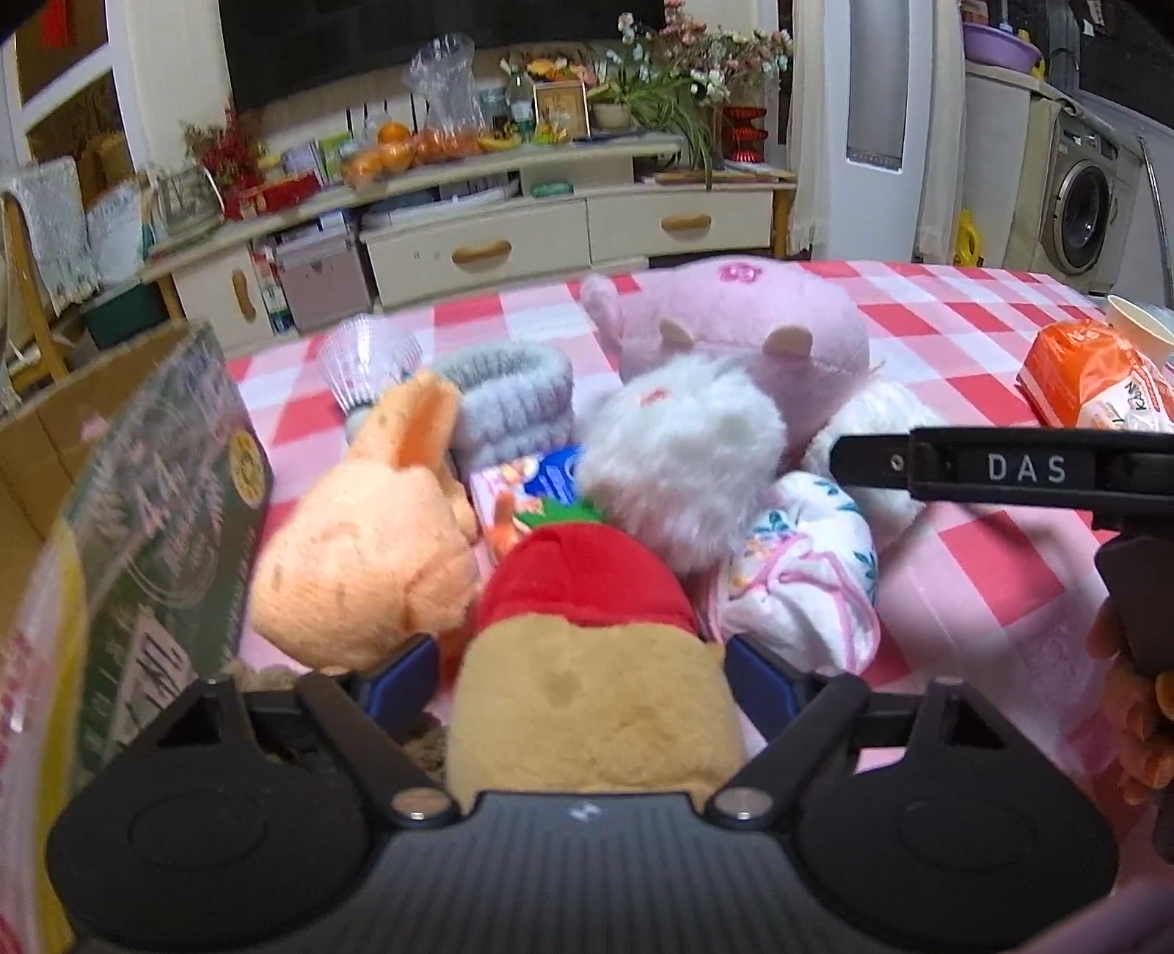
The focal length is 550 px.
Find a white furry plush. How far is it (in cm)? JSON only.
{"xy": [679, 459], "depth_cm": 13.6}
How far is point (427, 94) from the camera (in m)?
0.885
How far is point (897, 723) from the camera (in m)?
0.077
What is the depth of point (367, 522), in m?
0.139
